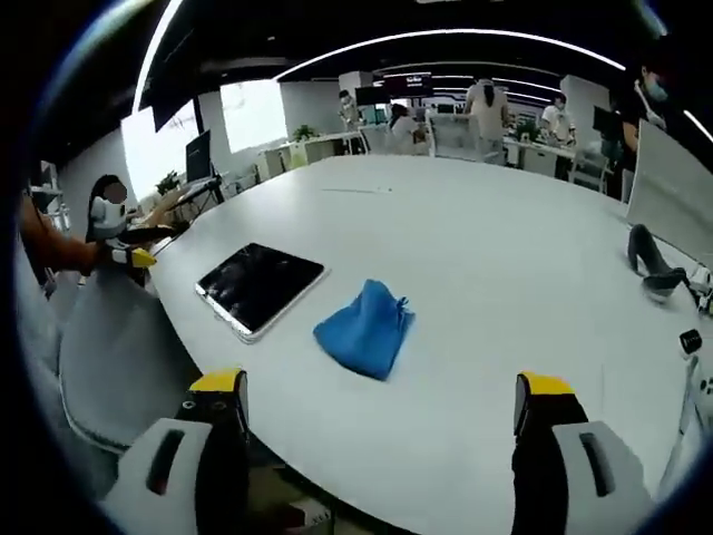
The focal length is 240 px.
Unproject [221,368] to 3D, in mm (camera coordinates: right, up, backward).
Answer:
(-169, -113, -214)

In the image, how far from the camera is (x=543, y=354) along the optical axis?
18.6 centimetres

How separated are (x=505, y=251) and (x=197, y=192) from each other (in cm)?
115.9

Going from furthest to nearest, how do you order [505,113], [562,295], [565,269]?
[505,113]
[565,269]
[562,295]

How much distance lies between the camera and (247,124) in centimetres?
395.0

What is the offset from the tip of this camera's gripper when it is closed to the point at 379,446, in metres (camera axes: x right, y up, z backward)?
(-0.002, -0.085, -0.020)

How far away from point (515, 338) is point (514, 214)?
0.366 meters

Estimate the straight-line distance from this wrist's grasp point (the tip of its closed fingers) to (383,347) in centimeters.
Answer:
9.1

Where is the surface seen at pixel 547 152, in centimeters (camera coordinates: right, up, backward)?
(197.8, 130.5, -176.1)

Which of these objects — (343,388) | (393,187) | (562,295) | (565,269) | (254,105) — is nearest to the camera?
(343,388)

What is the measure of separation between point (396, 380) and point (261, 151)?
5666 millimetres

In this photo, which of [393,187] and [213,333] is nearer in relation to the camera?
[213,333]

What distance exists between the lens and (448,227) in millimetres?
424

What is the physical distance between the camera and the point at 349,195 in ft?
2.089

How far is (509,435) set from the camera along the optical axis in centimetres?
13.2

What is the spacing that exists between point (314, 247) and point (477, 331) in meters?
0.298

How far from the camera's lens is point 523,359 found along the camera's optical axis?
0.618 ft

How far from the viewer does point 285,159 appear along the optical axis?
174.03 inches

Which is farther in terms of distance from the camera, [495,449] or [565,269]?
[565,269]

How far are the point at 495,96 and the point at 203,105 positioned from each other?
5.246m

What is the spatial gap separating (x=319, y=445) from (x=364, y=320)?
131mm

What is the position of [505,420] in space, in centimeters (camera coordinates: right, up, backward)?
(11.8, -12.9, -14.4)

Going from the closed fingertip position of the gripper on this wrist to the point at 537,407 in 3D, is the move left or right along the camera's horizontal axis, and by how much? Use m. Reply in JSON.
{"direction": "right", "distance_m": 0.054}

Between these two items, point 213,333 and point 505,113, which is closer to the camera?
point 213,333

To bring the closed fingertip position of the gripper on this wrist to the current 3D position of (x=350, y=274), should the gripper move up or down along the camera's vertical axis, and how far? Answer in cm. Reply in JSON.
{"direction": "up", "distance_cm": 4.9}

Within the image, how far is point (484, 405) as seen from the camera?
16.2cm

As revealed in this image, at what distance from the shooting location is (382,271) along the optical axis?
33.4 cm
